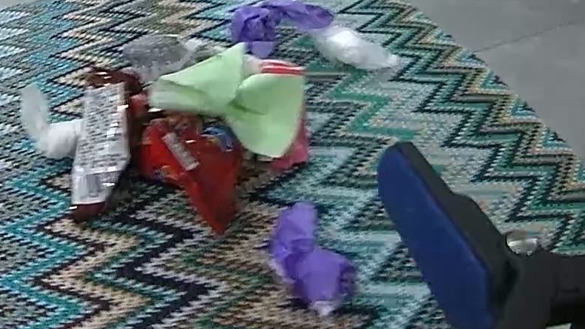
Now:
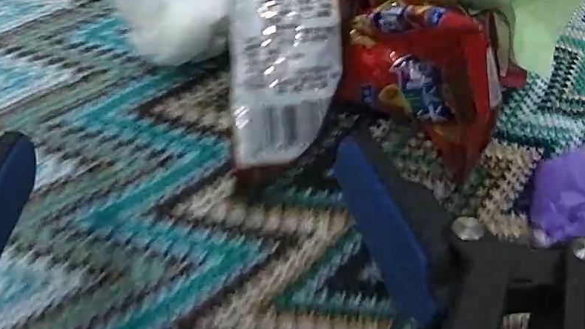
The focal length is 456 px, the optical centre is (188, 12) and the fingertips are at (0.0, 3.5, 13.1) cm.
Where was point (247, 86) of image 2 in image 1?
[78, 164]
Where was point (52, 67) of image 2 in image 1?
[2, 159]
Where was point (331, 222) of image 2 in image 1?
[126, 240]
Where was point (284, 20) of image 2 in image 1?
[97, 131]
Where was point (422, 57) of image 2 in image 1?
[175, 150]
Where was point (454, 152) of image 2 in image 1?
[206, 205]
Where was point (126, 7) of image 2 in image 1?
[30, 128]
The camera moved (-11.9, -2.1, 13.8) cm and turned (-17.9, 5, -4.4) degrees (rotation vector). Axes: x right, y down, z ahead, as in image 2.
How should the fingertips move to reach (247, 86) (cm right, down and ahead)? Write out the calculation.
Match in image 1: (78, 164)
Lens distortion: small
Corrected for the turn = (78, 164) rotated by (17.9, -5, 4.4) degrees = (35, 8)
Disparity in x = 35 - 247 = -212 px
Pixels from centre = 35 - 188 = -153 px
Depth = (focal length × move right - pixels from centre × move ahead) / disparity = (456 × (-11.9) - (-153) × 13.8) / (-212) = (-5426.4 - (-2111.4)) / (-212) = -3315 / (-212) = 15.6 cm
Right of the camera = (x - centre x) × depth / focal length = (247 - 188) × 15.6 / 456 = 2.0 cm
Down from the camera = (y - centre y) × depth / focal length = (86 - 12) × 15.6 / 456 = 2.5 cm
Offset = (right, down, depth) - fingertips = (2.0, 2.5, 15.6) - (0.0, 3.5, 13.1) = (2.0, -1.0, 2.5) cm
Between the fingers? no
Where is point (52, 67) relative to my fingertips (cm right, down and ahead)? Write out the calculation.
Match in image 1: (2, 159)
Lens distortion: too large to triangulate
Estimated depth ≈ 18.0 cm
Right of the camera ≈ -5.6 cm
Down from the camera ≈ 2.2 cm
Offset = (right, down, depth) - fingertips = (-5.6, 2.2, 18.0) - (0.0, 3.5, 13.1) = (-5.6, -1.3, 4.9) cm
Between the fingers? no
